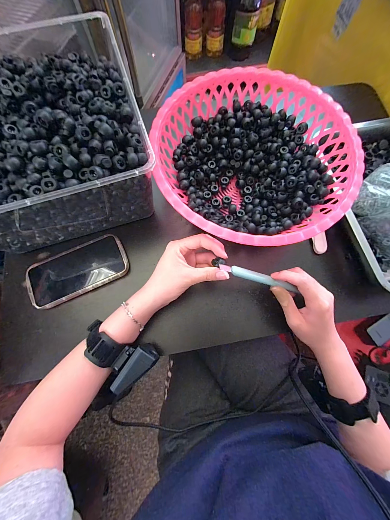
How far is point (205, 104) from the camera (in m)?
0.299
